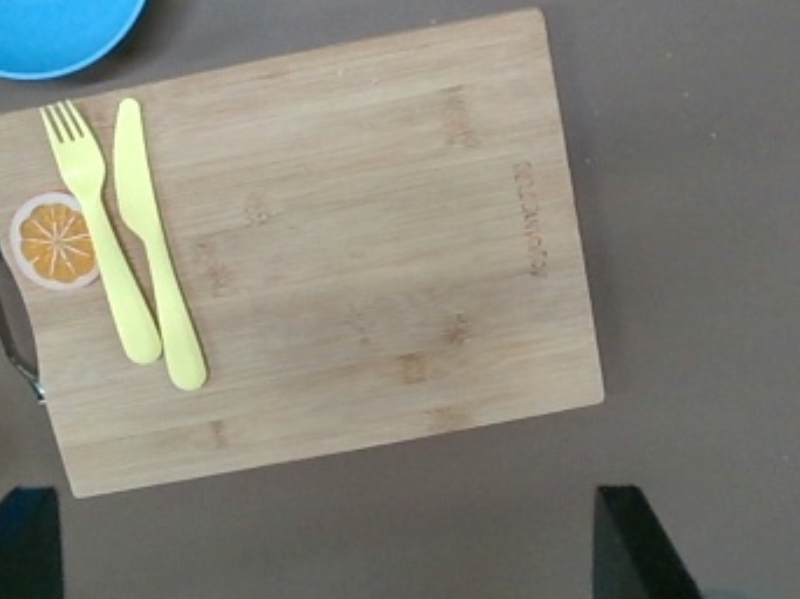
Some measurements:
Does the orange at 47,230 appear on the left or right relative to the tool tip? Reply in plain English. Going by the photo, left.
What's the remaining forward stroke to the orange at 47,230 (cm)? Reply in plain English. 35.2 cm along the approach axis.
